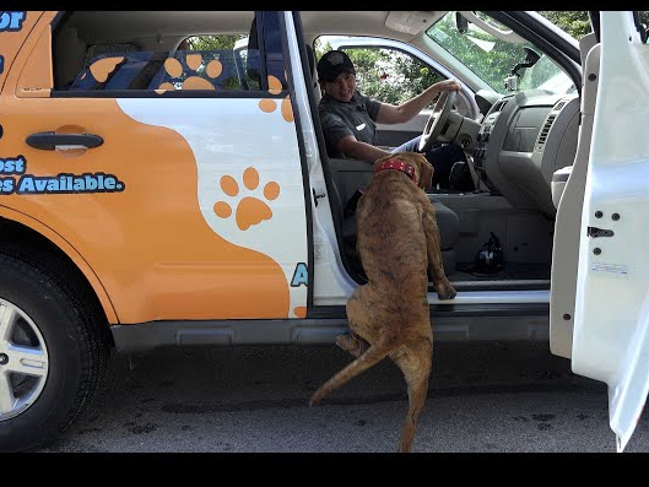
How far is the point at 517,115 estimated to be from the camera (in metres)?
3.93

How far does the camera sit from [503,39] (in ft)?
12.5

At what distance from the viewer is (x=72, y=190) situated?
2739 mm

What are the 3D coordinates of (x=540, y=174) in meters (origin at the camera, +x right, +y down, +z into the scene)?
(1.06, -0.34, 3.49)

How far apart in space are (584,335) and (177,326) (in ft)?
5.12

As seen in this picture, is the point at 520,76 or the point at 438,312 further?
the point at 520,76

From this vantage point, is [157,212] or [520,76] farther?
[520,76]

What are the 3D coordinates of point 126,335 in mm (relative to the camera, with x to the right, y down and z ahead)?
(-793, 369, 2893)

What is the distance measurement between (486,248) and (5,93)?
239 centimetres

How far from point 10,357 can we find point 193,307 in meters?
0.75

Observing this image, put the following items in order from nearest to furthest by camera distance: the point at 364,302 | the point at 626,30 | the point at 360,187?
the point at 626,30, the point at 364,302, the point at 360,187

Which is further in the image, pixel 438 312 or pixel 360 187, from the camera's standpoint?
pixel 360 187

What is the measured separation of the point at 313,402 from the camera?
9.84 ft

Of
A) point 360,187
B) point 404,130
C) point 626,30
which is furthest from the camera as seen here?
point 404,130

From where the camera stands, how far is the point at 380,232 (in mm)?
3060

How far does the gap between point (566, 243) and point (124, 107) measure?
5.74ft

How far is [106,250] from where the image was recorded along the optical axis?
2788 mm

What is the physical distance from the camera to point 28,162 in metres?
2.72

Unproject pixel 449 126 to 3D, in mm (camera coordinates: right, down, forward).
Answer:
(775, -722, 4423)

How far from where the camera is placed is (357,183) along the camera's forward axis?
147 inches

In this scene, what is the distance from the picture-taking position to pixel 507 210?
387 centimetres

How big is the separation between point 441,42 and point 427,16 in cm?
34

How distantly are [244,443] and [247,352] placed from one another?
1.14 meters
